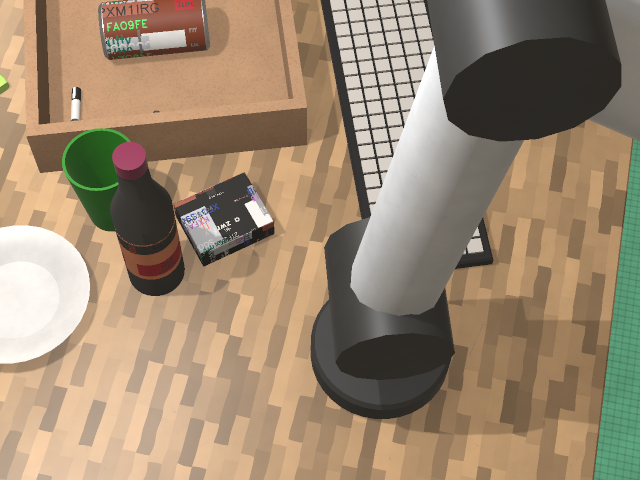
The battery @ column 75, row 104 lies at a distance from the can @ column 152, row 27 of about 0.12 m.
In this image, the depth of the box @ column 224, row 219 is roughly 1.27 m.
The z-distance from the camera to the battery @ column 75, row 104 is 1.36 m.
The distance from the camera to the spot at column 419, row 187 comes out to 0.88 m.
